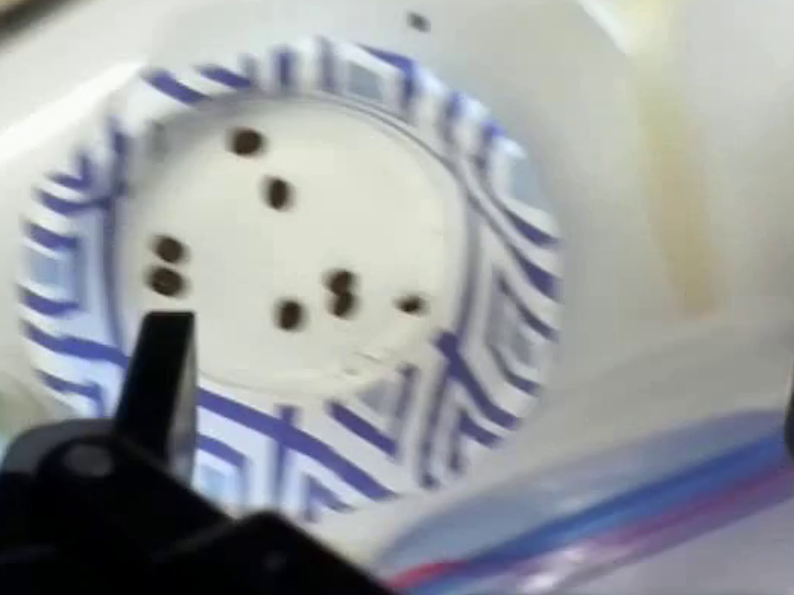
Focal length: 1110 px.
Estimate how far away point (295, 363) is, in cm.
35.1
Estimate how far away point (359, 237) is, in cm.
33.4
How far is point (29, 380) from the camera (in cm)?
36.9
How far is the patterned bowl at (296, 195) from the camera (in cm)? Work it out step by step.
Physical size ~ 14.0 cm
Opposite edges: (90, 137), (523, 414)
Apparent size = sqrt((523 - 90)**2 + (414 - 137)**2) = 514 px
Depth = focal length * physical size / apparent size = 1110 * 14.0 / 514 = 30.2 cm
